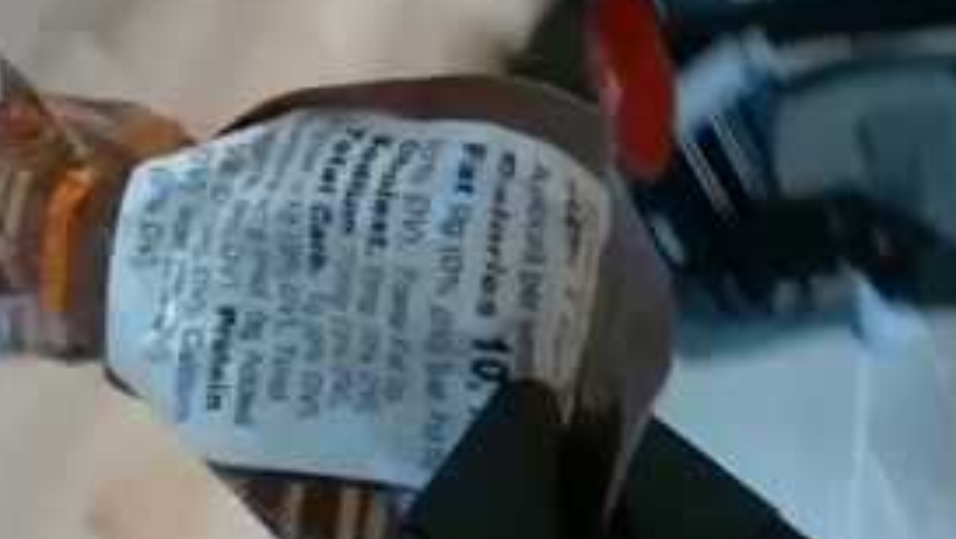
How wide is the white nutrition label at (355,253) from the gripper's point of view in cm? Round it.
4 centimeters
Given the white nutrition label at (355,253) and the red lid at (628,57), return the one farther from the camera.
The red lid
